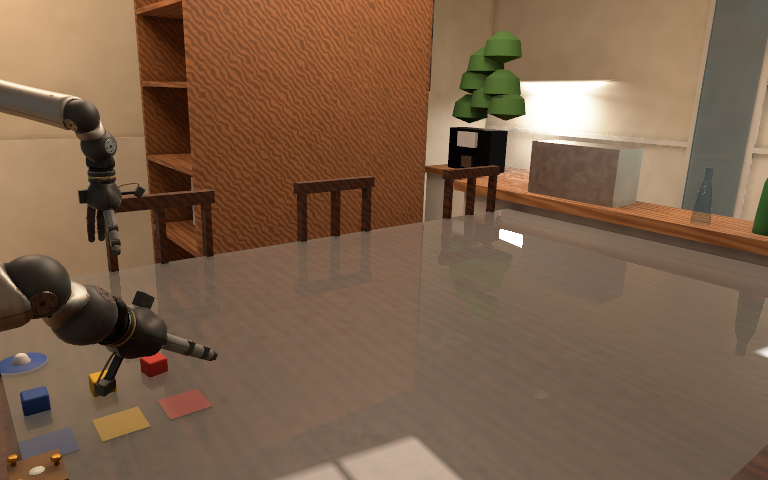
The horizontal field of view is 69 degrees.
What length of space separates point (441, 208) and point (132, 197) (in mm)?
2708

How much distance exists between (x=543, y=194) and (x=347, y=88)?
4.525 feet

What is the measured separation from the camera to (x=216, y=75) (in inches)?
118.24

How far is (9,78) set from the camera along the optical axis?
142.70 inches

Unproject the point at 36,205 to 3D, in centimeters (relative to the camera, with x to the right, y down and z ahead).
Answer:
(-239.4, -23.8, 384.9)

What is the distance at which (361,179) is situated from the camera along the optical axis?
8.718ft

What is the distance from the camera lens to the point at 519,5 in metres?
5.91

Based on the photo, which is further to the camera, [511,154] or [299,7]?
[511,154]

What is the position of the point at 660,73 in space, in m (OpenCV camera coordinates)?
(2.409, -1.451, 4.866)

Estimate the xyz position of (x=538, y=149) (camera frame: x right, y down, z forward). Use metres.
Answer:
(0.888, -0.520, 3.212)

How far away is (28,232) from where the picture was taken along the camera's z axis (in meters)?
3.85

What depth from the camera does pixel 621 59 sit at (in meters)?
5.12

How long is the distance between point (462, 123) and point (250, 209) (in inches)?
140.85

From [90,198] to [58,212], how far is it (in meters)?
3.09

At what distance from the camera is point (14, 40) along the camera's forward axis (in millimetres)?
3597

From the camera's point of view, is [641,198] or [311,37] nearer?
[311,37]

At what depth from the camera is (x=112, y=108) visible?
4.04 m

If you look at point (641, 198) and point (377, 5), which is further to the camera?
point (641, 198)

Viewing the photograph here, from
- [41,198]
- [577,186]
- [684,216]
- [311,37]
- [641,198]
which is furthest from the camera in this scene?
[641,198]

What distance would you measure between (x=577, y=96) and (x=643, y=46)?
751mm

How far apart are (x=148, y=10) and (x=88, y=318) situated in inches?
123.95

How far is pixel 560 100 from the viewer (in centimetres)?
567.6

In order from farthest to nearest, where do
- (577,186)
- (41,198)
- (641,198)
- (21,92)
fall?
(641,198) > (41,198) > (577,186) > (21,92)
